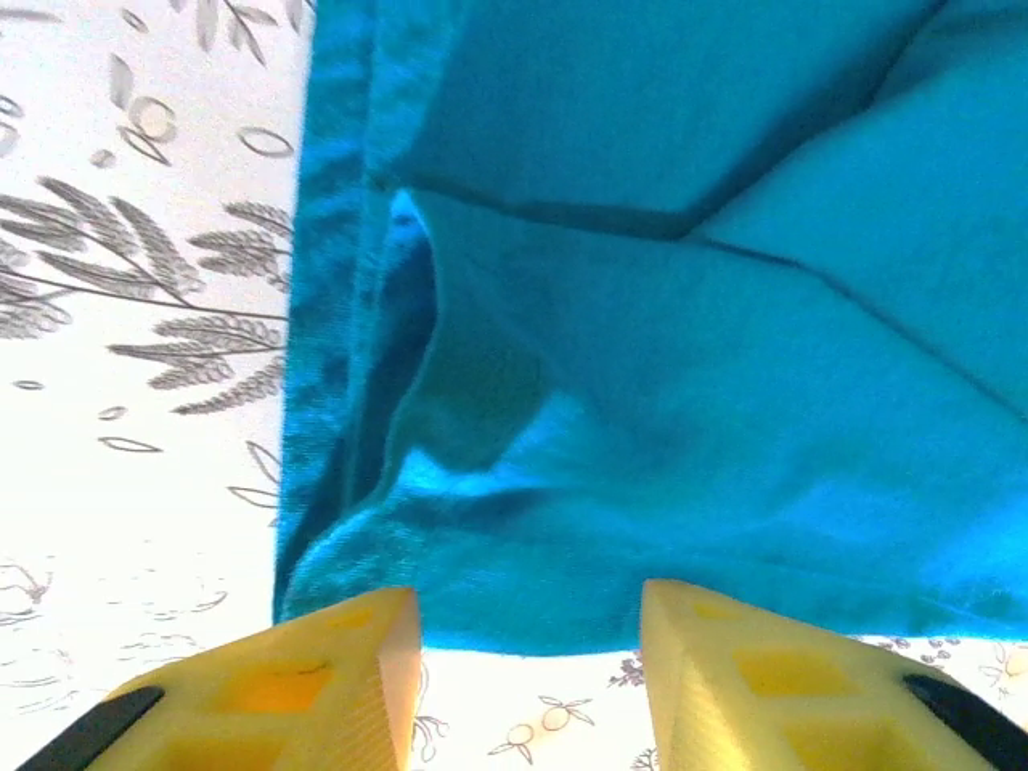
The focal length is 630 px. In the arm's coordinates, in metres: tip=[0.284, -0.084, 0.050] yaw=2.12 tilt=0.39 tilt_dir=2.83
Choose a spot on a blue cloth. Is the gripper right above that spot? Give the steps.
Blue cloth: pixel (662, 273)
Spot straight below the gripper: (480, 526)
Error right in the picture ≈ 0.038 m
Error up in the picture ≈ 0.048 m
Picture right, in the arm's axes = (cos(yaw), sin(yaw)) = (cos(2.12), sin(2.12)) = (-0.522, 0.853)
Picture up, in the arm's axes = (-sin(yaw), cos(yaw)) = (-0.853, -0.522)
Move = error right × picture right + error up × picture up = 0.038 × (-0.522, 0.853) + 0.048 × (-0.853, -0.522) = (-0.061, 0.007) m
New position = tip + move = (0.284, -0.084) + (-0.061, 0.007) = (0.223, -0.077) m
Length of the move = √((-0.061)² + 0.007²) = 0.061 m
Lined up (within 0.02 m)? 0.061 ≥ 0.02, so no
